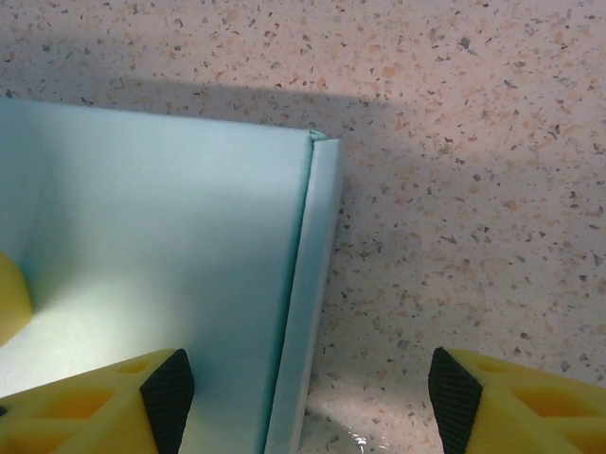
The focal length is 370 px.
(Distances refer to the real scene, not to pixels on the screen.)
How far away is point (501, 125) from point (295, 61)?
0.076 meters

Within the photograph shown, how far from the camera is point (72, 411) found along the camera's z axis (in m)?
0.070

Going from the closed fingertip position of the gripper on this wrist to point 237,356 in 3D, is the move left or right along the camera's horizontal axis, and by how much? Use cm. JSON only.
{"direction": "left", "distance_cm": 1.8}

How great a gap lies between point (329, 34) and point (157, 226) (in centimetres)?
9.5

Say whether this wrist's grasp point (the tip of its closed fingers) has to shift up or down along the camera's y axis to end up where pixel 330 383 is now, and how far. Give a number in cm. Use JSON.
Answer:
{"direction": "down", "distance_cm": 1.8}

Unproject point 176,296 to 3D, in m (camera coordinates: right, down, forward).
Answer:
(-0.033, 0.017, 0.096)

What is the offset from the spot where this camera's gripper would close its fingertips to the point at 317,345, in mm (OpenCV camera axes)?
(3, 5, 36)

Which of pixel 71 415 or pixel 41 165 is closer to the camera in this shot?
pixel 71 415

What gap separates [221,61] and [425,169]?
8.9cm

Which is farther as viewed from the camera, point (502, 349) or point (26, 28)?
point (26, 28)

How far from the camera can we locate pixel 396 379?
12.4 cm

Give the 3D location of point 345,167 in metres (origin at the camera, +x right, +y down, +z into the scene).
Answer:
(0.014, -0.022, 0.132)

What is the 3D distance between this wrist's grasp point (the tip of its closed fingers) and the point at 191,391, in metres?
0.031

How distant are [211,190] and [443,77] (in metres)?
0.090

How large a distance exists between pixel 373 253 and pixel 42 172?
0.348ft

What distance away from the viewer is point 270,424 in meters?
0.090

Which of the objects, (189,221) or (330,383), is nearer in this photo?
(189,221)

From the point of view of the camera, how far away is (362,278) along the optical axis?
0.128m

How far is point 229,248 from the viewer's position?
0.311 feet

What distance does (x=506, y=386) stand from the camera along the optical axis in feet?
0.226

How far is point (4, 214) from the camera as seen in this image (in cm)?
10.9

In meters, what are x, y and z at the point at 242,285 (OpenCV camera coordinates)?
(-0.015, 0.014, 0.093)

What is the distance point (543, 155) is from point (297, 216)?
3.42 inches

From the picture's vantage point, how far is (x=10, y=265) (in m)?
0.099

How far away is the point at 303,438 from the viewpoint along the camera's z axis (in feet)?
0.419

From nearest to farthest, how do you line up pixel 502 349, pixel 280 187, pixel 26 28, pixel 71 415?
pixel 71 415
pixel 280 187
pixel 502 349
pixel 26 28

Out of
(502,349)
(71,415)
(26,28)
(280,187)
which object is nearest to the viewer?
(71,415)
